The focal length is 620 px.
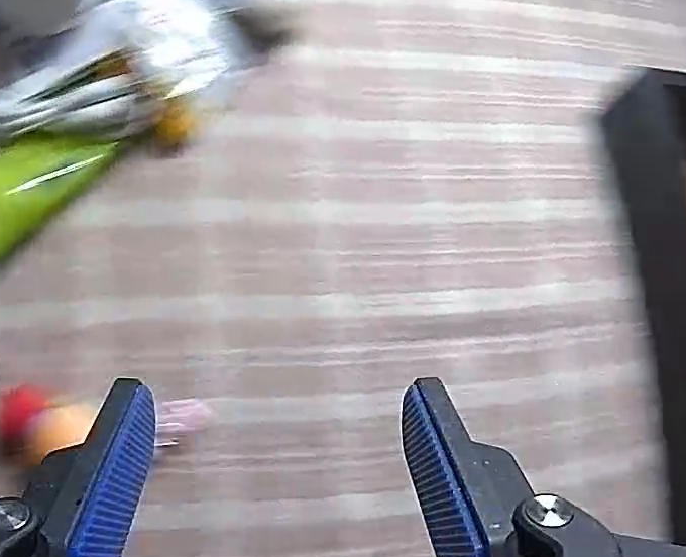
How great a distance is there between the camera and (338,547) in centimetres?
21.5

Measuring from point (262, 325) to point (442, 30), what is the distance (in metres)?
0.17

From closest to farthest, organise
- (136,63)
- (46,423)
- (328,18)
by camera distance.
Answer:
(46,423) < (136,63) < (328,18)

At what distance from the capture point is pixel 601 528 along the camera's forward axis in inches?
3.00

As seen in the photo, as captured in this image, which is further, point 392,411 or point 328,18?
point 328,18

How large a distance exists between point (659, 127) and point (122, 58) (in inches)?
9.18

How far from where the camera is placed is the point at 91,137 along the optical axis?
226 millimetres

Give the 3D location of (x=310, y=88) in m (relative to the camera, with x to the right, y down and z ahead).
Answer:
(-0.014, -0.084, 0.266)

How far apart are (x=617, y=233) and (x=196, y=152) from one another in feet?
0.65

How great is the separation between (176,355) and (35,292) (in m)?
0.06

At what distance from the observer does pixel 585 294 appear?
265 millimetres

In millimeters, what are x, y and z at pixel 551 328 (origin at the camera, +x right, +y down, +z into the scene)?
(90, 22, 257)

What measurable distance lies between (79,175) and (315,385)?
0.12m

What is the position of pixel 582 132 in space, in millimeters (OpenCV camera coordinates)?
(122, -71, 291)

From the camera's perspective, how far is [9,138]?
0.707 feet

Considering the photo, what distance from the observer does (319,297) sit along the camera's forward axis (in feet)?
0.79

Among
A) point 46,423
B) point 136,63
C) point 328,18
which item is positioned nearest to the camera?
point 46,423

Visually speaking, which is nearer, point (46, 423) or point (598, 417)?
point (46, 423)

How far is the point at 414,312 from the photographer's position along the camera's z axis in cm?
24.7

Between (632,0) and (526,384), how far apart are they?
0.840ft

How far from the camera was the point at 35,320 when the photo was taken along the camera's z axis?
0.21 metres

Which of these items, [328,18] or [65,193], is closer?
[65,193]

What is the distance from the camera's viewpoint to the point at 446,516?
9.0 cm
